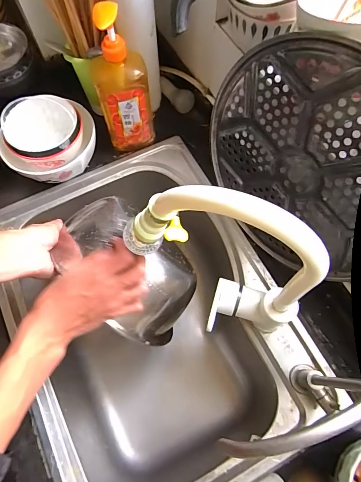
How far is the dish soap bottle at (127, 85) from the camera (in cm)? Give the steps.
Opposite edges: (97, 2), (142, 148)
Real size ≈ 26.2 cm
Size in pixels = √((142 - 97)² + (148 - 2)²) = 153 px
Focal length ≈ 320 px
Depth = focal length × real size / size in pixels = 320 × 26.2 / 153 = 54.8 cm
